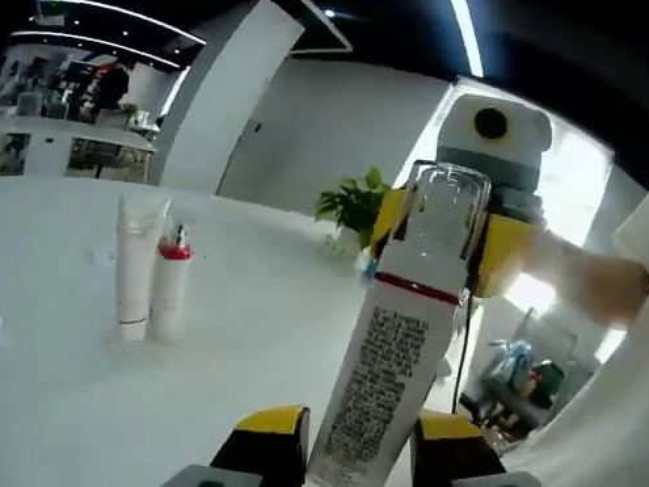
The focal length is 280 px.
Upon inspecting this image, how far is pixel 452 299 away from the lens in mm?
67

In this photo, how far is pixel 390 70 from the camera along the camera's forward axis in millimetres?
2533

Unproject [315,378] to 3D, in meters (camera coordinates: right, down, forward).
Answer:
(-0.018, 0.198, 0.376)

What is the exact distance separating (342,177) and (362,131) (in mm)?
518

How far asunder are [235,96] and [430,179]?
2.870m

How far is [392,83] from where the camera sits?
98.91 inches

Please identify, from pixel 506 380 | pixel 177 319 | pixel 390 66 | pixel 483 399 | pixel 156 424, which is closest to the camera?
pixel 156 424

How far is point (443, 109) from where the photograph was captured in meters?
2.266

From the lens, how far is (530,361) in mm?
1076

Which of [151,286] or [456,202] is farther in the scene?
[151,286]

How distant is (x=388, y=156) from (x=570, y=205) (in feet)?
5.717

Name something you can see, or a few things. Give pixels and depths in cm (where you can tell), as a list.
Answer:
- smaller red-capped bottle [172, 285]: 29.6 cm
- white table [64, 427]
- white tube [139, 263]: 25.2 cm

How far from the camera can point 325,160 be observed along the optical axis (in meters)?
2.783

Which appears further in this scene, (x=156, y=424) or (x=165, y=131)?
(x=165, y=131)

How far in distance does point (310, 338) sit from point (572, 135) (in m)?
2.849

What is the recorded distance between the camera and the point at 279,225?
116.7cm

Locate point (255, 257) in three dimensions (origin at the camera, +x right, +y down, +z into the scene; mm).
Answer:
(-184, 35, 717)

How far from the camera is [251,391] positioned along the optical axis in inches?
11.81
